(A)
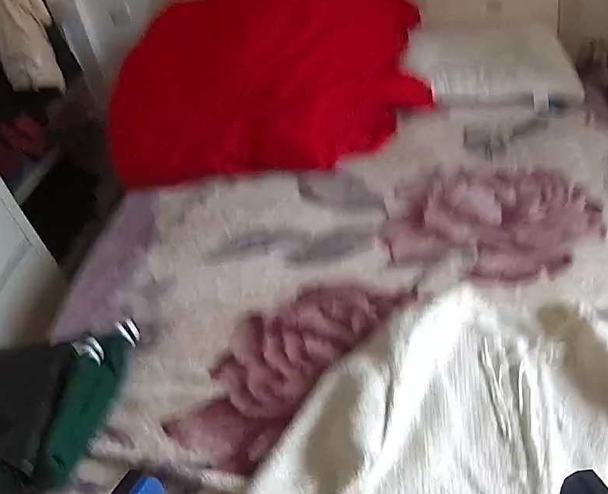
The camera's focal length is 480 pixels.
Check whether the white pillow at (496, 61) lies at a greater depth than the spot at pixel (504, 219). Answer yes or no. Yes
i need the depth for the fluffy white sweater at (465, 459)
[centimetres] 52
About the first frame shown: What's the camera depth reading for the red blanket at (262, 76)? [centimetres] 125
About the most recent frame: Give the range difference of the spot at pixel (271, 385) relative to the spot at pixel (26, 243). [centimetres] -73
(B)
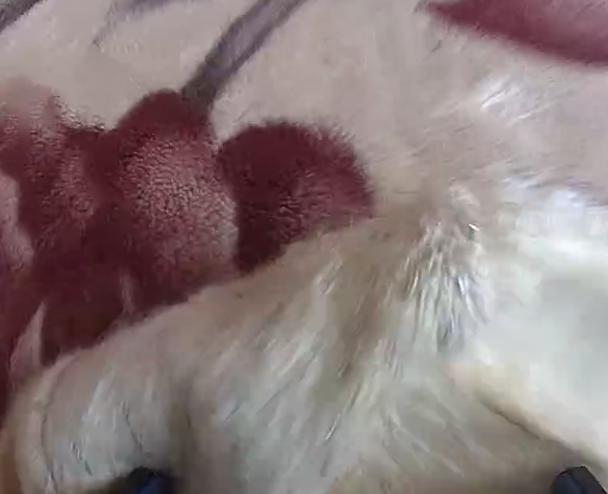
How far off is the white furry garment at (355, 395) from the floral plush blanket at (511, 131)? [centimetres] 9
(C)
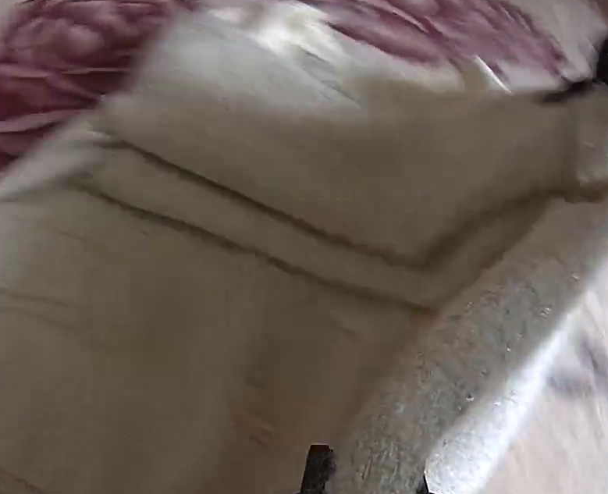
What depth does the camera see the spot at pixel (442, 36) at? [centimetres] 57
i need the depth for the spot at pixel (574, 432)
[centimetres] 29
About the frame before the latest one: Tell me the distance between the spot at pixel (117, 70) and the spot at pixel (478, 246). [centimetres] 16
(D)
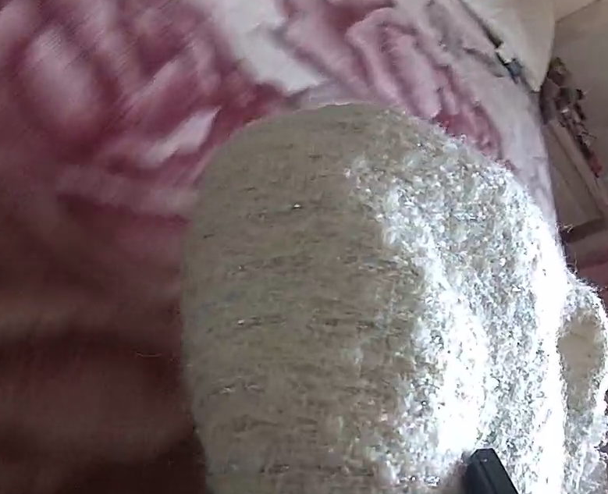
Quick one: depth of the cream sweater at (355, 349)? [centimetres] 9
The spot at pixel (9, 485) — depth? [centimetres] 14
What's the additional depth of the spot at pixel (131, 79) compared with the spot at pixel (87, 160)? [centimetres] 4
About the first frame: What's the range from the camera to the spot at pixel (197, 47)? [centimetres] 138
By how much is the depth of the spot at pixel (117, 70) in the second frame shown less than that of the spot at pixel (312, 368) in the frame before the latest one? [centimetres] 9
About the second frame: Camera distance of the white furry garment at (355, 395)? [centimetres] 10
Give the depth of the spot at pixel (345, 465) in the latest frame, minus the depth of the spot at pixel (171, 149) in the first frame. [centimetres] -121
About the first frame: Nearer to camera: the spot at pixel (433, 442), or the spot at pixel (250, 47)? spot at pixel (433, 442)
